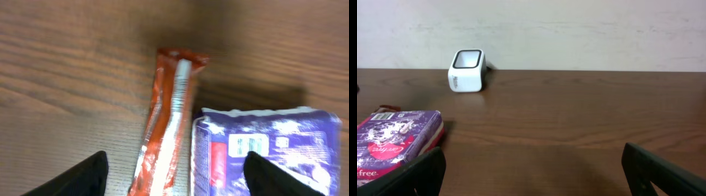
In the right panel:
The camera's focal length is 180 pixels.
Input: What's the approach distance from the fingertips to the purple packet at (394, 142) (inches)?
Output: 5.1 in
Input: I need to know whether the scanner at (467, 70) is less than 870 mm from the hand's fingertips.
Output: yes
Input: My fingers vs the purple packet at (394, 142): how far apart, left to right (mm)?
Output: 197 mm to the left
